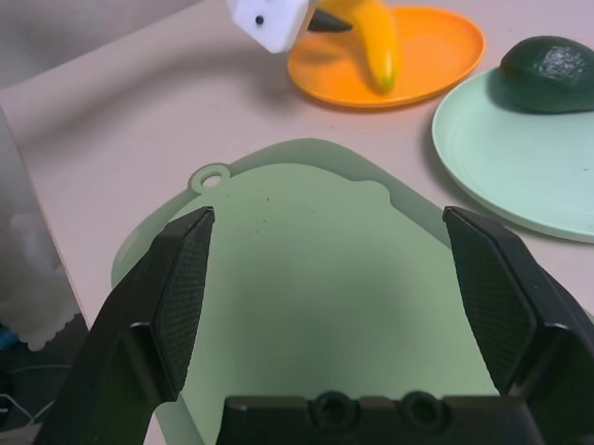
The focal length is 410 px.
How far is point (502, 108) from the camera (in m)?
0.33
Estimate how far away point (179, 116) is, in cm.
41.6
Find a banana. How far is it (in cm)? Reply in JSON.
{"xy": [354, 4], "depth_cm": 39.7}
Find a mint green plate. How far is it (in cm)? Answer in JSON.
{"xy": [553, 172], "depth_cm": 27.3}
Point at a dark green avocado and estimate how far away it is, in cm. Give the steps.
Position in the image: (553, 74)
Opposite edges: (564, 38), (564, 111)
Size in the image = 111 - 38 = 73 px
Real size ≈ 5.5 cm
Distance from the camera = focal length × real size / size in the image = 410 × 5.5 / 73 = 30.9 cm
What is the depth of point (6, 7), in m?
0.73
